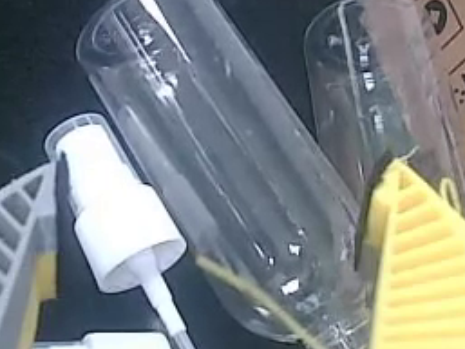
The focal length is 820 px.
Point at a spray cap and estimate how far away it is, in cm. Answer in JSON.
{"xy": [131, 239], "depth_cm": 18.6}
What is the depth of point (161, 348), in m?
0.178
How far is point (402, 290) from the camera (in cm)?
10.0
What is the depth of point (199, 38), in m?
0.209
